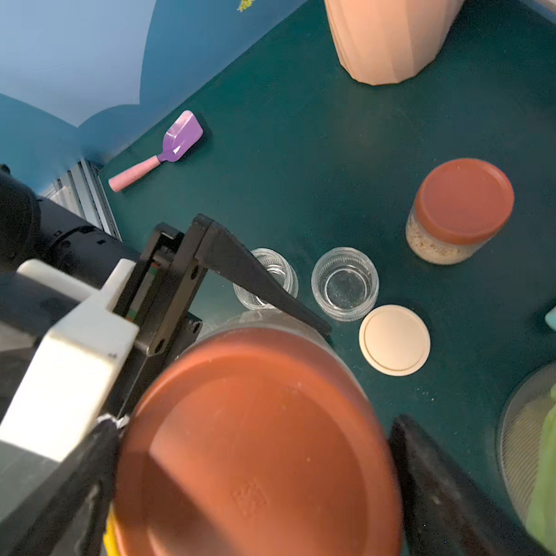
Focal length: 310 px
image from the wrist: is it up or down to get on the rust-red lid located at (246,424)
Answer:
Up in the wrist-cam view.
